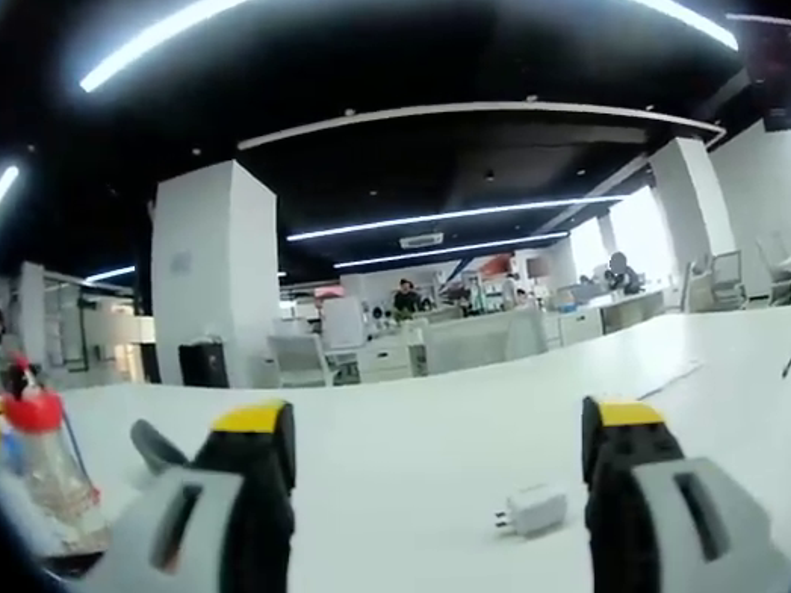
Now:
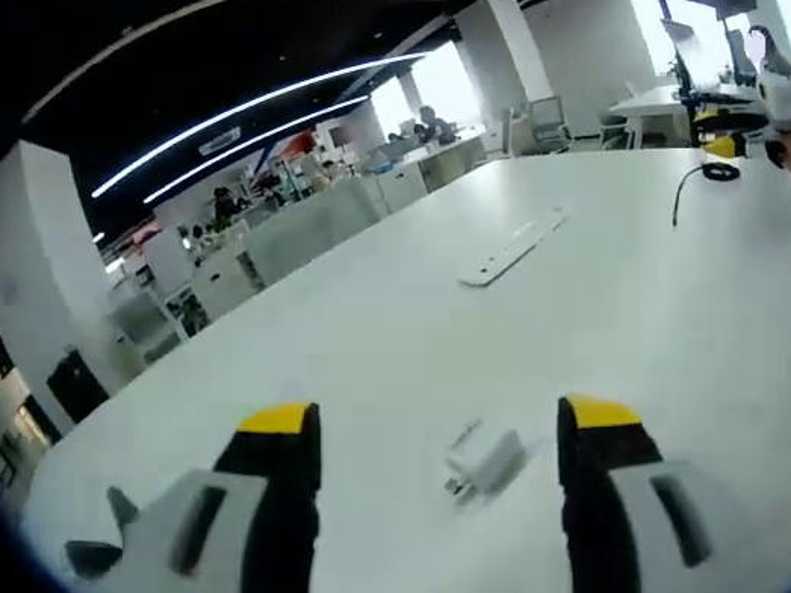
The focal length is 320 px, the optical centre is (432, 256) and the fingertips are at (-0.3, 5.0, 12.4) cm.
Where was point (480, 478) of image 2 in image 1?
[523, 522]
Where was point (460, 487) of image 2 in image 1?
[503, 523]
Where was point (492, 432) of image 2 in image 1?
[546, 492]
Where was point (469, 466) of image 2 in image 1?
[518, 507]
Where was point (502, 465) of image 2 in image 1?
[546, 521]
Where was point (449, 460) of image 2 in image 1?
[508, 500]
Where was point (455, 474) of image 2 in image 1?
[506, 510]
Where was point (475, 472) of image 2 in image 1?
[520, 513]
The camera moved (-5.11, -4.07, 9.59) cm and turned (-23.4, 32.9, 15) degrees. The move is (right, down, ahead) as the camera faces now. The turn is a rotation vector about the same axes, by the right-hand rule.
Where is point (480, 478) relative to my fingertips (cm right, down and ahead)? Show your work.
In image 1: (523, 522)
Lens distortion: too large to triangulate
Estimated depth ≈ 17.7 cm
Right of the camera ≈ 3.2 cm
Down from the camera ≈ 15.1 cm
Offset = (right, down, depth) - fingertips = (3.2, 15.1, 17.7) - (-0.3, 5.0, 12.4) = (3.5, 10.1, 5.3) cm
Would closing now pinch that exact spot? no
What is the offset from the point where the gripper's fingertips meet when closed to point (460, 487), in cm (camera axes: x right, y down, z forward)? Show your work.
In image 1: (503, 523)
Lens distortion: too large to triangulate
Estimated depth ≈ 18.4 cm
Right of the camera ≈ 2.0 cm
Down from the camera ≈ 16.6 cm
Offset = (right, down, depth) - fingertips = (2.0, 16.6, 18.4) - (-0.3, 5.0, 12.4) = (2.3, 11.6, 6.0) cm
Would closing now pinch that exact spot? no
